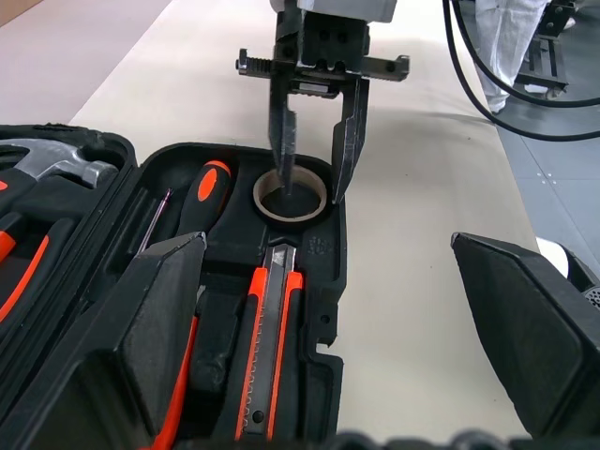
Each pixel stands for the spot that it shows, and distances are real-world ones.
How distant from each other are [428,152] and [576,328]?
0.878 feet

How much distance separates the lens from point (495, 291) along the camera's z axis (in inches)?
3.24

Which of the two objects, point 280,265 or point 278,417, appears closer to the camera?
point 278,417

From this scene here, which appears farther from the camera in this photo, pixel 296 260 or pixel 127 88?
pixel 127 88

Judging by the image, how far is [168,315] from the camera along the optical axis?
0.08 m

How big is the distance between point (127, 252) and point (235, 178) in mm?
86

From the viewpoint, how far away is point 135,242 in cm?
22.4

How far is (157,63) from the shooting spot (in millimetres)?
380

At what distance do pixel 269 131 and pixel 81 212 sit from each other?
0.13 meters

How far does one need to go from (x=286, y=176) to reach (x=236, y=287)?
0.244 feet

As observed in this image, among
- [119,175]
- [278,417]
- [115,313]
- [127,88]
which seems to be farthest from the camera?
[127,88]

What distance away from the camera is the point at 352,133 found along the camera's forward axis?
215 mm

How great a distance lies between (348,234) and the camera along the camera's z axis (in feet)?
0.82

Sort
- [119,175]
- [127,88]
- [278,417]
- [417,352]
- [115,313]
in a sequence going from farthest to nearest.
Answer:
[127,88]
[119,175]
[417,352]
[278,417]
[115,313]

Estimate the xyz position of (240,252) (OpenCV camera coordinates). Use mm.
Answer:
(-34, 15, 215)

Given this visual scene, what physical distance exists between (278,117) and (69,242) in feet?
0.46

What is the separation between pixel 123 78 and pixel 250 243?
0.26 m

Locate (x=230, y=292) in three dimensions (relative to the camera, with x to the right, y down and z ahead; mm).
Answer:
(-38, 36, 204)

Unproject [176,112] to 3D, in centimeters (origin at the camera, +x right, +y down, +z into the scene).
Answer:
(-10.9, -10.2, 32.7)

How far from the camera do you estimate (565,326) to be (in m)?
0.06

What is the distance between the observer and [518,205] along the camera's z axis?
274mm

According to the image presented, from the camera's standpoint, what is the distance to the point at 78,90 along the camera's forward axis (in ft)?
1.13
